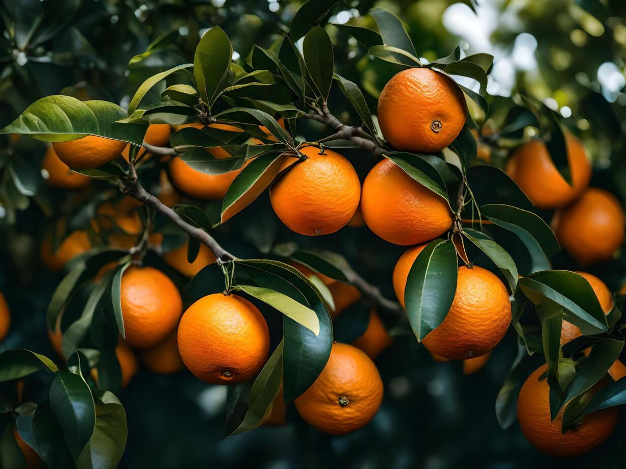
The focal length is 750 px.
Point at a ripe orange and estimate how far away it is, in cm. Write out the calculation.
Pixel: (553, 429)
Edge pixels: (518, 401), (601, 443)
Size in pixels = √((601 - 518)² + (443 - 401)²) = 93 px
Actual size ≈ 7.3 cm
Distance = focal length · actual size / size in pixels = 750 · 7.3 / 93 = 58.9 cm
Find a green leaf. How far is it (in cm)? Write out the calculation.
Pixel: (295, 335)
Edge pixels: (269, 260), (314, 380)
Size in pixels = √((314 - 269)² + (380 - 260)²) = 128 px
Actual size ≈ 9.6 cm
Distance = focal length · actual size / size in pixels = 750 · 9.6 / 128 = 56.2 cm
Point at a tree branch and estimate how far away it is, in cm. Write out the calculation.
Pixel: (174, 216)
Edge pixels: (119, 179), (235, 258)
Size in pixels = √((235 - 119)² + (258 - 179)²) = 140 px
Actual size ≈ 11.9 cm
Distance = focal length · actual size / size in pixels = 750 · 11.9 / 140 = 63.8 cm
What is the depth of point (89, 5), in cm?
74.4
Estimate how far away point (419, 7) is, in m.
0.759
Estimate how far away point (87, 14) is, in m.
0.739
